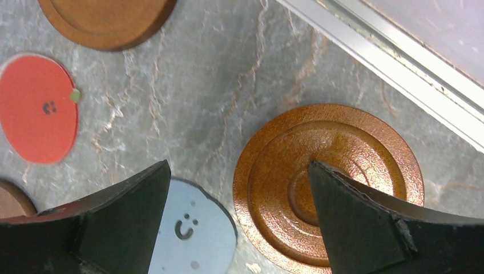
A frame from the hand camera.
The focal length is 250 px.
Moving sideways, through which edge could the ringed brown coaster @ (333, 134) leave the frame after the shorter trip: right or left? Answer in JSON.
=> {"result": "right"}
Should the camera swing left or right to bring the ringed brown coaster @ (333, 134) toward the centre of the view? Answer in JSON.
=> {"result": "right"}
